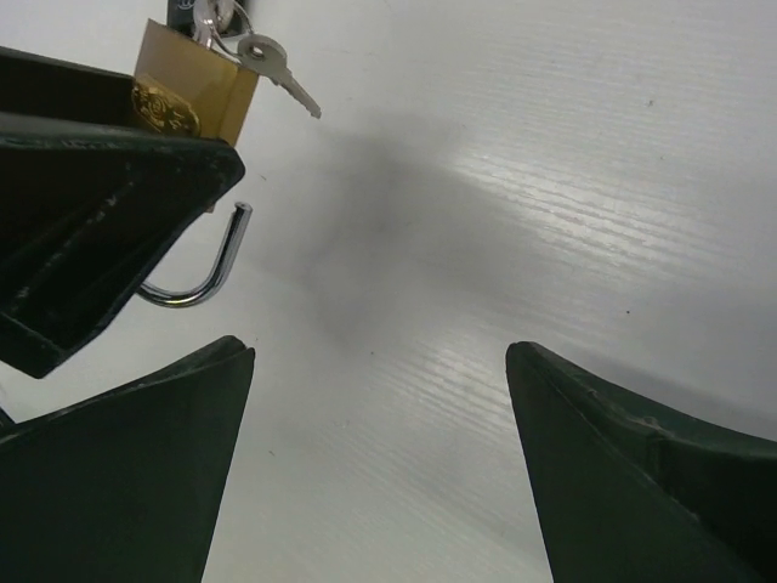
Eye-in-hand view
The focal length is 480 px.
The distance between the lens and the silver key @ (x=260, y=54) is 16.4 cm.
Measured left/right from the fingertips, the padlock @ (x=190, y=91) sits 6.3 cm to the left.
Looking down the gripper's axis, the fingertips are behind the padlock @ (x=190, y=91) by 6.8 cm.
